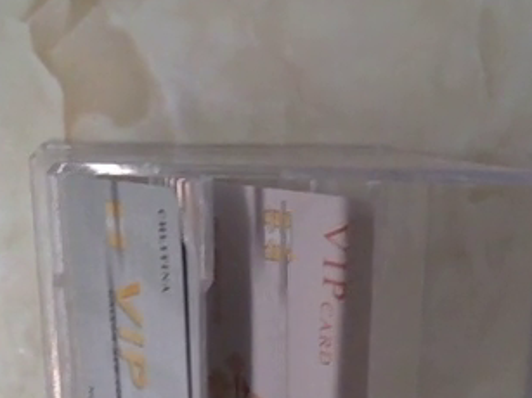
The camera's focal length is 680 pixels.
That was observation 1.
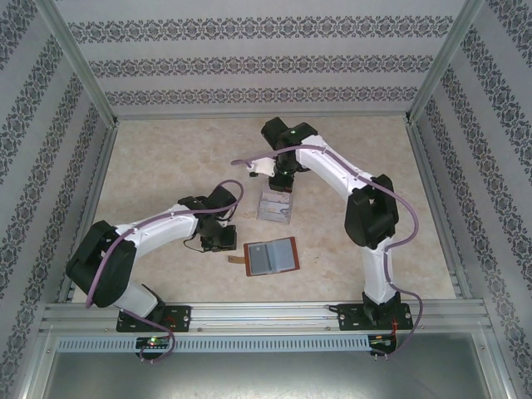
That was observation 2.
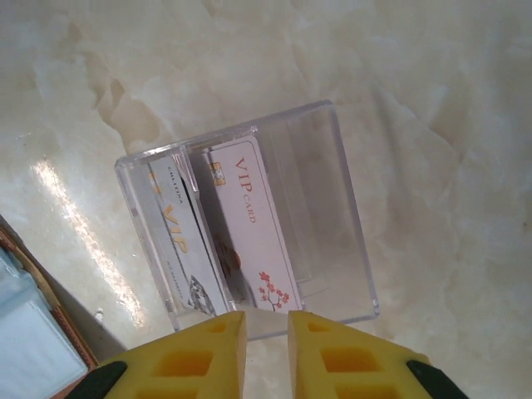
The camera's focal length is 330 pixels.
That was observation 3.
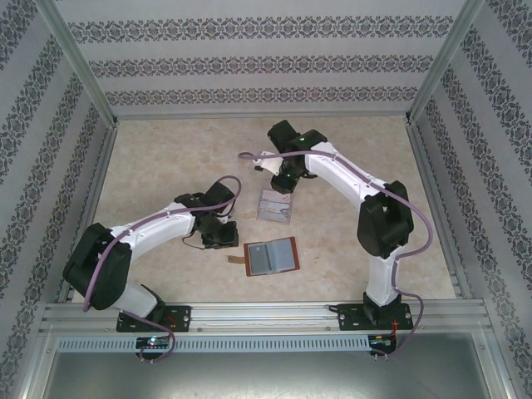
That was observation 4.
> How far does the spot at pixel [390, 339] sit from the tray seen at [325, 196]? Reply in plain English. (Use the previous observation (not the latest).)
~11.4 cm
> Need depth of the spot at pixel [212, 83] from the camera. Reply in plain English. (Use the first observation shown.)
Somewhere near 18.7 cm.
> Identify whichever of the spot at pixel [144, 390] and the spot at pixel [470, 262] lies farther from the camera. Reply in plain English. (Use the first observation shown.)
It would be the spot at pixel [470, 262].
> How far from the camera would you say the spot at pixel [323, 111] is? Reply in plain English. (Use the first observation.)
The spot at pixel [323, 111] sits about 18.8 cm away.
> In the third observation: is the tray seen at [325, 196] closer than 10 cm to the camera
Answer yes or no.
No.
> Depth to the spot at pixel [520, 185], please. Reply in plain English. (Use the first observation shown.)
It's roughly 19.0 cm from the lens.
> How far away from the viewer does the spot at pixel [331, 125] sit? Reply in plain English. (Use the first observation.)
Looks like 18.8 cm.
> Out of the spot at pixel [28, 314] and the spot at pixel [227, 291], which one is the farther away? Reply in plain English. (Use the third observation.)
That's the spot at pixel [28, 314].
